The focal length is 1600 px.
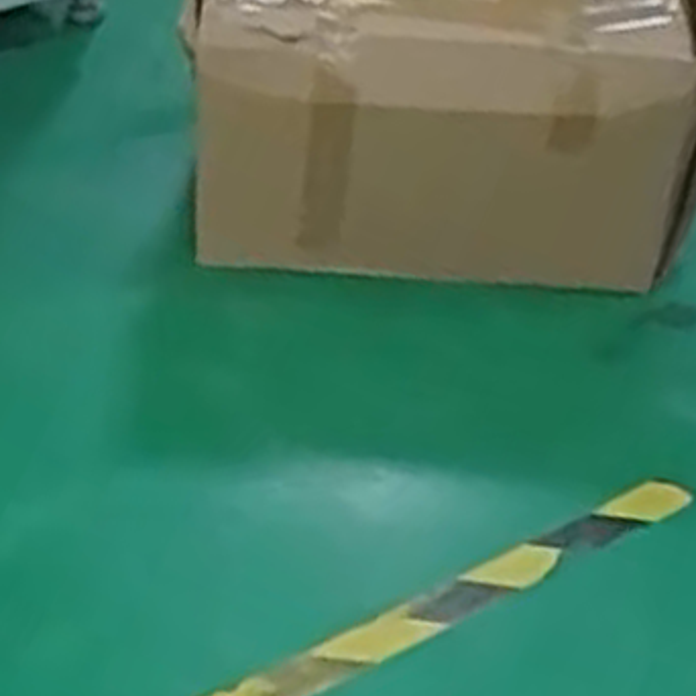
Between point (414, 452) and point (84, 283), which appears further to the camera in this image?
point (84, 283)

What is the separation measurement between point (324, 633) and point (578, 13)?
2.559 ft

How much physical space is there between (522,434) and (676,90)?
1.212 ft

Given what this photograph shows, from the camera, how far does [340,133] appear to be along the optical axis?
1.709 m

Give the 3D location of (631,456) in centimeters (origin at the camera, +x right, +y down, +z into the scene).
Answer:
(27.0, 10.4, 153.7)

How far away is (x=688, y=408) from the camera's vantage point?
62.62 inches

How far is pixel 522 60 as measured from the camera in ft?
5.212

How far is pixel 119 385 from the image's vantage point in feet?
5.252

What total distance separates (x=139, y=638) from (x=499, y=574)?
0.312 m

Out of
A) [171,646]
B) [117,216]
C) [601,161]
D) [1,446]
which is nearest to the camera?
[171,646]

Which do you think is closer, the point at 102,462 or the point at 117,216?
the point at 102,462

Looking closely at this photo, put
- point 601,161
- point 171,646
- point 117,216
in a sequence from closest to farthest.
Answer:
1. point 171,646
2. point 601,161
3. point 117,216

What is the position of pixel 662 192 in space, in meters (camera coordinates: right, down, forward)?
(0.318, -0.158, 1.630)

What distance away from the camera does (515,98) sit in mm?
1608

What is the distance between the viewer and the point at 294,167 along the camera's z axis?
175.9cm

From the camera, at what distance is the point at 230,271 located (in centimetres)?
175.9

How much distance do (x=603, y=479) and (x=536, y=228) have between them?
1.075 feet

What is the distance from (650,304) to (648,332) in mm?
35

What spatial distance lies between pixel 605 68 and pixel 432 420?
38.5 cm

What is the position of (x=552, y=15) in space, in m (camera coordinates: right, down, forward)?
(0.220, -0.358, 1.726)

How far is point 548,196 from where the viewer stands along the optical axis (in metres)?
1.685

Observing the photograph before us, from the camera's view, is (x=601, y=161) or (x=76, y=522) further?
(x=601, y=161)

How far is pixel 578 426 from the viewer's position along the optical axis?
1565 mm
